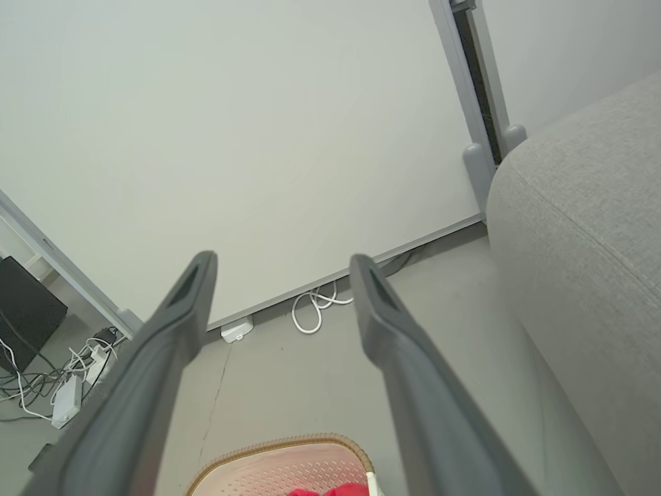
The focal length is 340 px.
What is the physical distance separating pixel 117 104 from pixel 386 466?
80.2 centimetres

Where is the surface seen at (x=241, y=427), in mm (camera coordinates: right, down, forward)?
(-192, 389, 708)

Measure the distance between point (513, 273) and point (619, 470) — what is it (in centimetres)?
20.9

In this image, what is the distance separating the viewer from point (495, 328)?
650 millimetres

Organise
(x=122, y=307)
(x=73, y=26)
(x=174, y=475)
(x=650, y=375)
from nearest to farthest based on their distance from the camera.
(x=650, y=375), (x=73, y=26), (x=174, y=475), (x=122, y=307)

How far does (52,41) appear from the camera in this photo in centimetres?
53.2

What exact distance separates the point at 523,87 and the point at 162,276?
2.913 feet

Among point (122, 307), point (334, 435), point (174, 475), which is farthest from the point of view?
point (122, 307)

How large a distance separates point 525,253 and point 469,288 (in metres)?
0.383

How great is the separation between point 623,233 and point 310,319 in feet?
2.294

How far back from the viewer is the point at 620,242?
0.269 meters

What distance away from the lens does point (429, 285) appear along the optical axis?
31.47 inches

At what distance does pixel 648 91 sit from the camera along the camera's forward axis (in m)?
0.371

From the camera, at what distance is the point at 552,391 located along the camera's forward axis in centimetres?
53.0

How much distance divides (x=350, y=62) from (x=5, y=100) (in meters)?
0.680

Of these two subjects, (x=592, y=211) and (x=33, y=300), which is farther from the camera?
(x=33, y=300)

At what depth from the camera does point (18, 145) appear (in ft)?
2.037

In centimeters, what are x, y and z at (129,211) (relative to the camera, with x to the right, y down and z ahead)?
(-46.3, -8.3, 72.3)

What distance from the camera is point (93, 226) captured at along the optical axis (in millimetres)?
736

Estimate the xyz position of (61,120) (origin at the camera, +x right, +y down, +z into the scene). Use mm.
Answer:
(-541, -259, 605)

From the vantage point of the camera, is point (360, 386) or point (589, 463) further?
point (360, 386)

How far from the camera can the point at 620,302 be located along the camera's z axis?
0.837 feet

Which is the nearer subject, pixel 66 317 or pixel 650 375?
pixel 650 375
